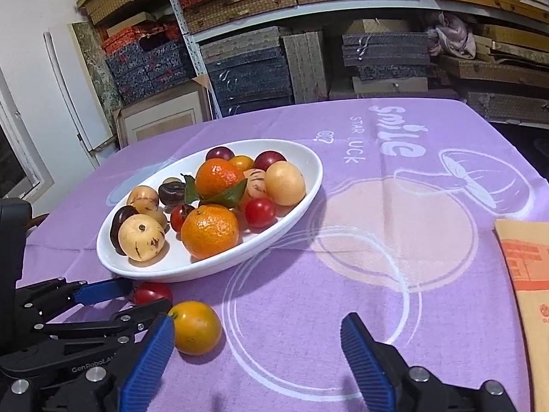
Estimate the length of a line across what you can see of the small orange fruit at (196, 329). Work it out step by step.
Real span ≈ 3.8 cm
Edges: (191, 300), (202, 355)
Span in the image = √((202 − 191)² + (355 − 300)²) = 56 px
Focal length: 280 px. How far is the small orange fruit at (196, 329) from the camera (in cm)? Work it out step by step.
Distance = focal length × real span / span in the image = 280 × 3.8 / 56 = 19.0 cm
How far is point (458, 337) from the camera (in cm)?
14.4
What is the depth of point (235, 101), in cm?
130.2
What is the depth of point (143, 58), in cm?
125.8
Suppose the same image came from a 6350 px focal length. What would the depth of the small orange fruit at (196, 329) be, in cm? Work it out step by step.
Distance = focal length × real span / span in the image = 6350 × 3.8 / 56 = 430.9 cm
